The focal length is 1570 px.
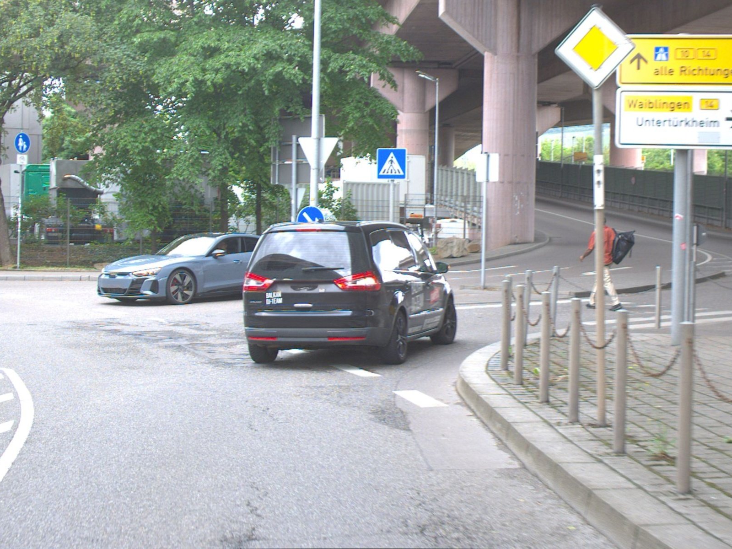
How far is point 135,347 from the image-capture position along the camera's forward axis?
70.5ft

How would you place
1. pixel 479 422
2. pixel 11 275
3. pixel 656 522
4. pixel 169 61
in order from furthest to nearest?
1. pixel 169 61
2. pixel 11 275
3. pixel 479 422
4. pixel 656 522

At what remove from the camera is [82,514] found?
9148mm

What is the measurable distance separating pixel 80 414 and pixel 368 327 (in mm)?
4515

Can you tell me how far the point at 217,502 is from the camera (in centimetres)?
941

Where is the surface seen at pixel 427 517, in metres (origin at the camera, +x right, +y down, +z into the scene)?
(0.35, 1.38, 9.00)

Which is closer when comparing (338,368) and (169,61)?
(338,368)

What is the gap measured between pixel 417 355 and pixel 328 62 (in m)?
26.1

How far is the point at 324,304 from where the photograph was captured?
17.8 meters

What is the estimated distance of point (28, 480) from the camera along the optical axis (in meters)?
10.4

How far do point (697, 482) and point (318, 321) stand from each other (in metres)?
9.89

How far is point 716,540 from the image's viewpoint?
7402 millimetres

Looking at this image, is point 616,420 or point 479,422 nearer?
point 616,420

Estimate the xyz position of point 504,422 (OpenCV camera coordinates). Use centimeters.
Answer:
(109, 116, 1236)

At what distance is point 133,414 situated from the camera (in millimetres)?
14018

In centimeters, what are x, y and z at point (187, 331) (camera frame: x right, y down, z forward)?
(-277, 88, 2431)

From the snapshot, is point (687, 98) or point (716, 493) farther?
point (687, 98)

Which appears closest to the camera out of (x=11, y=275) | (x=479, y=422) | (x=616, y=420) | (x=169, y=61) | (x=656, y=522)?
(x=656, y=522)

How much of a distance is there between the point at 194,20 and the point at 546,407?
38.9 m

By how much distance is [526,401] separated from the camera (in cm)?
1325

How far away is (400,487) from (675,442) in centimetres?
174

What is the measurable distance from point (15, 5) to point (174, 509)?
3733 cm

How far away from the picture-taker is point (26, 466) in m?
10.8
